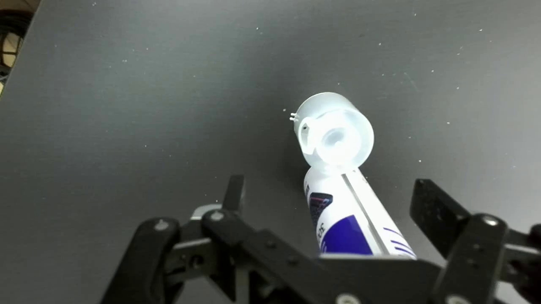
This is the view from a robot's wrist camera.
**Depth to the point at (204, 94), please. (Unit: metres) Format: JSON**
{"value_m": 0.281}

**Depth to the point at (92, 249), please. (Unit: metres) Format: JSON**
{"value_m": 0.349}

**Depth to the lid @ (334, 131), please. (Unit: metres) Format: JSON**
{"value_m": 0.248}

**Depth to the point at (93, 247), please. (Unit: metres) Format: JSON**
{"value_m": 0.348}

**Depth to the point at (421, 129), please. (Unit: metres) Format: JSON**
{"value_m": 0.306}

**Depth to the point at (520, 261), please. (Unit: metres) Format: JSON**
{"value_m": 0.113}

